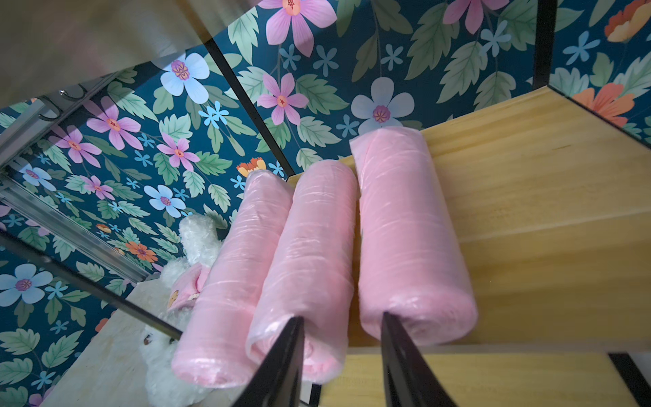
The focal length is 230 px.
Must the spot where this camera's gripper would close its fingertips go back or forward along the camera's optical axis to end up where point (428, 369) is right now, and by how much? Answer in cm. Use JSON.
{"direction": "back", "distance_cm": 2.4}

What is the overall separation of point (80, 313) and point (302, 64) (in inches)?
33.22

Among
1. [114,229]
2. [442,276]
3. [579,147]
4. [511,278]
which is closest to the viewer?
[442,276]

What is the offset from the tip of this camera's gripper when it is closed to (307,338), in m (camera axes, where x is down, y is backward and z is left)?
(0.004, -0.001, 0.017)

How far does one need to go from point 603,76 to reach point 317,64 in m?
0.342

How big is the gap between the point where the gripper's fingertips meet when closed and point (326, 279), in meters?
0.023

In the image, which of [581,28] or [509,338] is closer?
[509,338]

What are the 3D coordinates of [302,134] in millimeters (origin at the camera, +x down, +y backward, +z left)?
(-97, -369, 53)

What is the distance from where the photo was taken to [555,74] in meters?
0.273

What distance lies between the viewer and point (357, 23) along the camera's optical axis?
0.271 m

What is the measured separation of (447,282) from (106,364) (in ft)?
2.381

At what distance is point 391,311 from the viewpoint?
0.086m

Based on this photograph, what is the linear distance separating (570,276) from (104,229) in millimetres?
888

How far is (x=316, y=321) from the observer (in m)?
0.096

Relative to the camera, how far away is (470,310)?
0.084 metres

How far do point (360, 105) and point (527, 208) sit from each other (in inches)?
9.70

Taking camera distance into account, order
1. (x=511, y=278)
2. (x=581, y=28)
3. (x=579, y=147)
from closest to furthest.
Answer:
(x=511, y=278), (x=579, y=147), (x=581, y=28)

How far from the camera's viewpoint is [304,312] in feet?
0.316

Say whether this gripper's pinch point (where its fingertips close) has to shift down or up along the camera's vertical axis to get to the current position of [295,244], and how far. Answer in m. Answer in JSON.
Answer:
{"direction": "up", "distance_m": 0.027}

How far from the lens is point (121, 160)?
453 millimetres

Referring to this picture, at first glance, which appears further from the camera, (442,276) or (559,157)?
(559,157)

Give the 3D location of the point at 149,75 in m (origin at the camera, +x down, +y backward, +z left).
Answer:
(-0.173, -0.342, 0.281)

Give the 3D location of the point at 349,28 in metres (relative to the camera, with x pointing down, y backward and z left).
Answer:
(-0.192, -0.275, -0.015)

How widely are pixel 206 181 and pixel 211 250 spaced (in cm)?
15.3

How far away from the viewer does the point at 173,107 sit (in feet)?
1.216

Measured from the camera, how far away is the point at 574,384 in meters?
0.188

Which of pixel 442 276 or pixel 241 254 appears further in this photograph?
pixel 241 254
